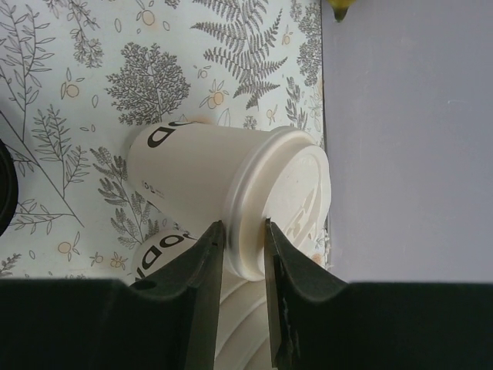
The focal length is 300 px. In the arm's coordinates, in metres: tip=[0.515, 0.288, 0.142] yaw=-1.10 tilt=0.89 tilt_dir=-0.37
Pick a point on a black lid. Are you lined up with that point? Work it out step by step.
Black lid: pixel (9, 188)
Spot straight below the gripper: (244, 227)
Offset right in the image ~ -0.081 m
Offset up in the image ~ 0.014 m
Image right, in the arm's axes = (cos(yaw), sin(yaw)) = (cos(-1.10), sin(-1.10)) = (0.454, -0.891)
Image up, in the arm's axes = (-sin(yaw), cos(yaw)) = (0.891, 0.454)
Move = offset right * image right + offset up * image up = -0.081 * (0.454, -0.891) + 0.014 * (0.891, 0.454) = (-0.024, 0.079) m
Goal = tip + move = (0.515, 0.288) + (-0.024, 0.079) = (0.491, 0.367) m
Length of the move = sqrt((-0.024)**2 + 0.079**2) = 0.083 m
Lined up (within 0.02 m)? 0.083 >= 0.02, so no
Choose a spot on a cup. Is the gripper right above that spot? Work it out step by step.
Cup: pixel (204, 173)
Spot straight below the gripper: (244, 227)
Offset right in the image ~ -0.004 m
Offset up in the image ~ 0.022 m
Image right, in the arm's axes = (cos(yaw), sin(yaw)) = (cos(-1.10), sin(-1.10)) = (0.454, -0.891)
Image up, in the arm's axes = (-sin(yaw), cos(yaw)) = (0.891, 0.454)
Move = offset right * image right + offset up * image up = -0.004 * (0.454, -0.891) + 0.022 * (0.891, 0.454) = (0.018, 0.014) m
Goal = tip + move = (0.515, 0.288) + (0.018, 0.014) = (0.533, 0.302) m
Length of the move = sqrt(0.018**2 + 0.014**2) = 0.023 m
Lined up (within 0.02 m)? 0.023 >= 0.02, so no
